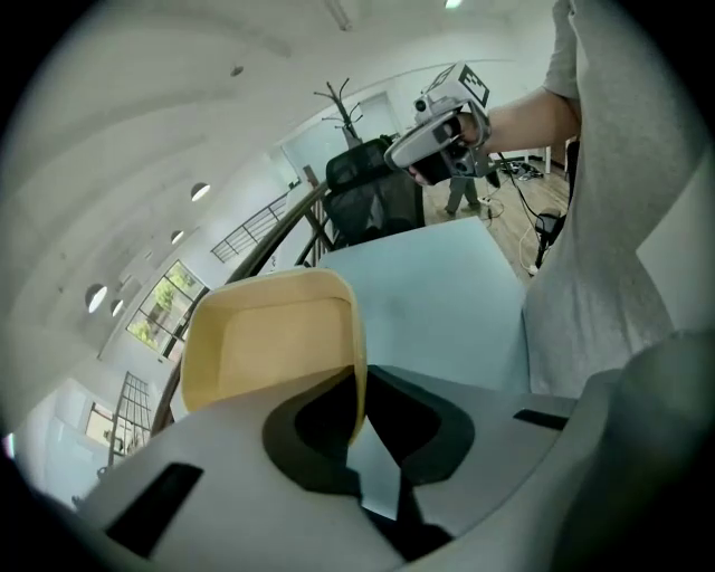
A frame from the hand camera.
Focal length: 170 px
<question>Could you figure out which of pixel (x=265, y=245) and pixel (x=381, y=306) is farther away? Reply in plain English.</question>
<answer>Probably pixel (x=265, y=245).</answer>
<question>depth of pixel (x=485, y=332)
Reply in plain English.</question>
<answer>Pixel (x=485, y=332) sits about 339 millimetres away.</answer>
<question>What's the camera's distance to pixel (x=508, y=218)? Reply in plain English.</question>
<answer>1449 millimetres.</answer>
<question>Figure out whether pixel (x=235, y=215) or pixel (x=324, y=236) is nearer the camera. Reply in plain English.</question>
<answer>Pixel (x=324, y=236) is closer to the camera.</answer>
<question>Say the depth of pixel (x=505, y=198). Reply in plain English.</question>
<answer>About 1678 millimetres from the camera.</answer>
